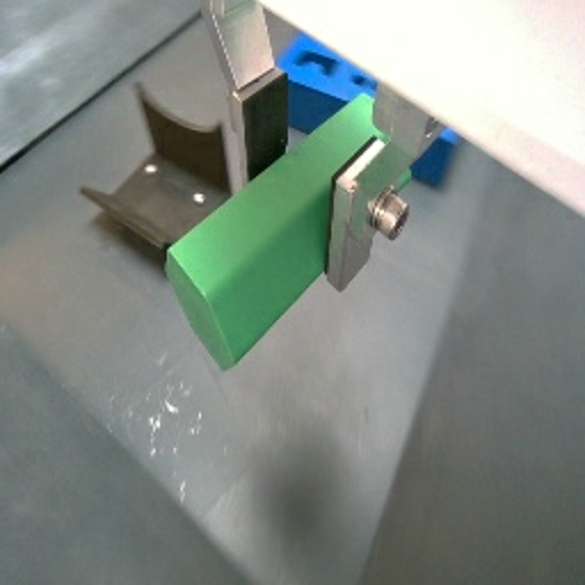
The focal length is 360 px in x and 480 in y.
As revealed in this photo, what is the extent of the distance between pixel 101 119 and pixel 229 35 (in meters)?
0.462

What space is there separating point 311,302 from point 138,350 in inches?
6.46

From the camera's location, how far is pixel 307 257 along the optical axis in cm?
12.7

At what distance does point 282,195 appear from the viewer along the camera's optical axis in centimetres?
11.9

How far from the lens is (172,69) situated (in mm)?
544

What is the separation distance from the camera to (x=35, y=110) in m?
0.466

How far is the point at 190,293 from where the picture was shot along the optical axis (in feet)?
0.365

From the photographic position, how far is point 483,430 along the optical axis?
0.743 feet

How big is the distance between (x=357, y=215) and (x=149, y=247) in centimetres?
31.6

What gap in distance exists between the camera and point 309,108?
0.438m

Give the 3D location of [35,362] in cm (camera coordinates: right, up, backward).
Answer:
(-22.2, -4.6, -31.3)

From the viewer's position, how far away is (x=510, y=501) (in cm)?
18.9

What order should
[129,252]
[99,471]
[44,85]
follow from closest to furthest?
[99,471]
[129,252]
[44,85]

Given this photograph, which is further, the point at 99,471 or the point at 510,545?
the point at 99,471

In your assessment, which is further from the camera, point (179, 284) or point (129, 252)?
point (129, 252)

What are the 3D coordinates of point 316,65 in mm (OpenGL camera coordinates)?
(38, 213, -443)

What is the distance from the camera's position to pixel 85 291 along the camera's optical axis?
35.7 cm

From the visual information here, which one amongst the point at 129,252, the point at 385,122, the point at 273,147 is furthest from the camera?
the point at 129,252

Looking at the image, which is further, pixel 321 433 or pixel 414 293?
pixel 414 293

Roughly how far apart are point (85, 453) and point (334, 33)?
27.4 cm

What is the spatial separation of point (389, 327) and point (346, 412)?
0.249ft

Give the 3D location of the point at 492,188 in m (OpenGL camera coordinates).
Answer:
(0.230, 0.087, -0.394)

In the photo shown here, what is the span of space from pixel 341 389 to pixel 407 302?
0.095 m
